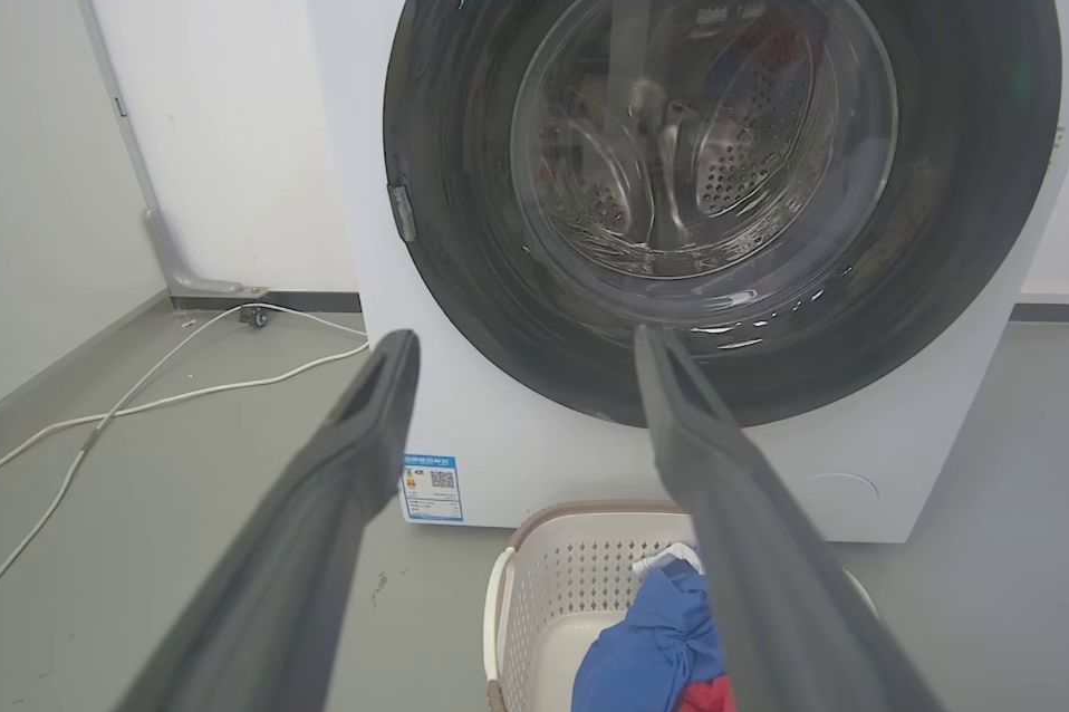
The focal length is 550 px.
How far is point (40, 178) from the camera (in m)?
0.890
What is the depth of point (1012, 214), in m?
0.401
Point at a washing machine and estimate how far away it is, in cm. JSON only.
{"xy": [693, 124], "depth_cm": 47.3}
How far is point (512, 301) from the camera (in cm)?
48.9
